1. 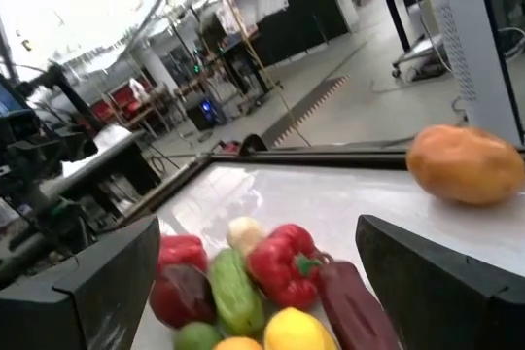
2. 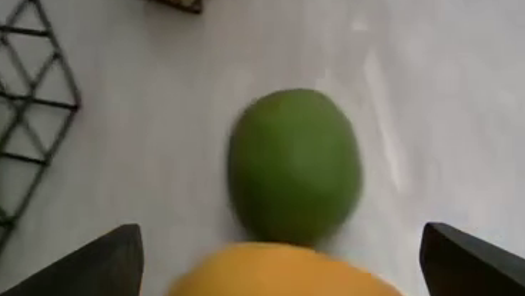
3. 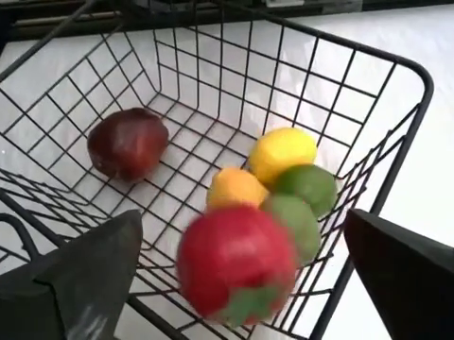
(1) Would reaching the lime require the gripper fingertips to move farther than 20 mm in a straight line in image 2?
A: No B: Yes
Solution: B
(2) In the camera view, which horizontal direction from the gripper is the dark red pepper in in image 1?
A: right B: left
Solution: A
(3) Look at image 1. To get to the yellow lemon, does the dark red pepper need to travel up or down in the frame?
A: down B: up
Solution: A
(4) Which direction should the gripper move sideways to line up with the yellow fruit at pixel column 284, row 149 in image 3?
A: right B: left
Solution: A
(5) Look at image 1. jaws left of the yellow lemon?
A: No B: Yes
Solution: B
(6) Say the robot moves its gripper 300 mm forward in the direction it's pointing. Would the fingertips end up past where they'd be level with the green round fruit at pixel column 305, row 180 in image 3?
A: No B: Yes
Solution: B
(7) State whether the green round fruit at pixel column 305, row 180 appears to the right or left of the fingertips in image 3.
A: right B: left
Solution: A
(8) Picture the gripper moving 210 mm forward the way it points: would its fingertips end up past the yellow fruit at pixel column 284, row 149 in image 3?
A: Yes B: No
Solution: A
